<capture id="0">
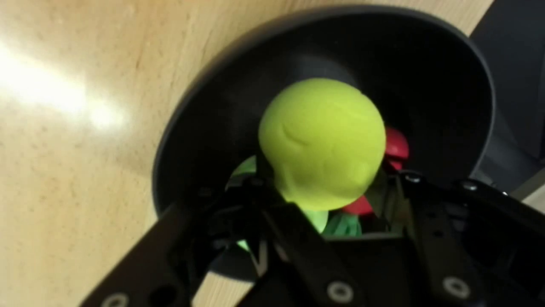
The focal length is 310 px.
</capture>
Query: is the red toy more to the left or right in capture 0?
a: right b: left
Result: a
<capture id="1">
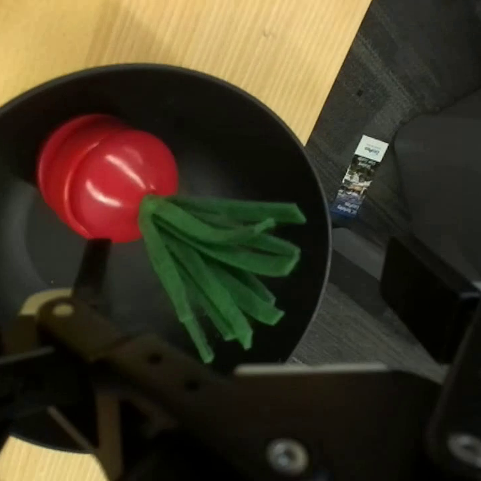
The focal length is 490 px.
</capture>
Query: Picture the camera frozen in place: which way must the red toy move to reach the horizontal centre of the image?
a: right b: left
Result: a
